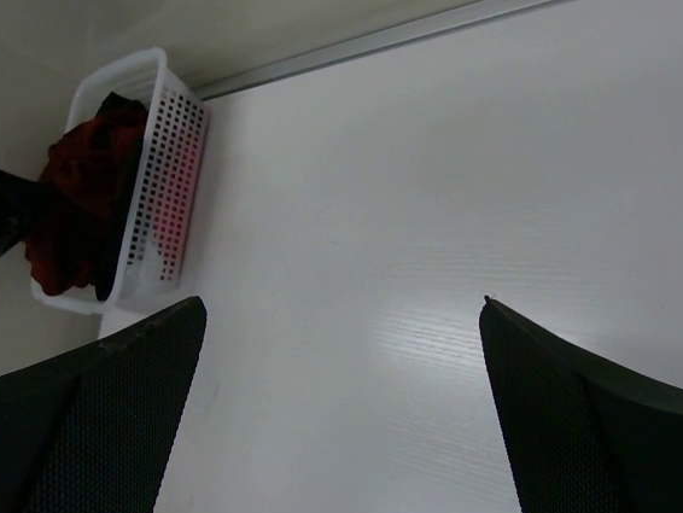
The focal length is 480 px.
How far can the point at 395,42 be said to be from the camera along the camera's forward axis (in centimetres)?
50.9

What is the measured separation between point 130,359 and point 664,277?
33.8cm

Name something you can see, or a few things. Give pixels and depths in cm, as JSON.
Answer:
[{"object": "metal strip", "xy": [445, 16], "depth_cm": 47.3}, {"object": "table", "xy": [339, 312], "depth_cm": 48.2}, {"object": "basket", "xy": [162, 192], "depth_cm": 60.8}]

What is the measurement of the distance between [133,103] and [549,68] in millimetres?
558

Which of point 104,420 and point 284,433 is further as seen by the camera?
point 284,433

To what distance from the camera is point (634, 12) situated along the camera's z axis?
35.5 centimetres

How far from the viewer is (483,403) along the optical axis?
0.38m

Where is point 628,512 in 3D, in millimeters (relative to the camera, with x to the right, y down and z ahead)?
(42, 37, 68)

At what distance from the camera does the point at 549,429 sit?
9.4 centimetres

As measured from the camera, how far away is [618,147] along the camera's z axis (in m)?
0.34

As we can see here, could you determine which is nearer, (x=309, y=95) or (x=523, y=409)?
(x=523, y=409)

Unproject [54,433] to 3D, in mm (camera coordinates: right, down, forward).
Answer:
(-47, 29, 80)

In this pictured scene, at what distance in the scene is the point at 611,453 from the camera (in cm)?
7.0

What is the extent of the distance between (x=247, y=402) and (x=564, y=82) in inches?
17.83

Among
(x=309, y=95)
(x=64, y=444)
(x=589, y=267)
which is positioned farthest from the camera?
(x=309, y=95)

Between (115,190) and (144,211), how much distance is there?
41mm

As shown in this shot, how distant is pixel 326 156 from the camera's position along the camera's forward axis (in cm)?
53.5

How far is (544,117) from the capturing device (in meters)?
0.39
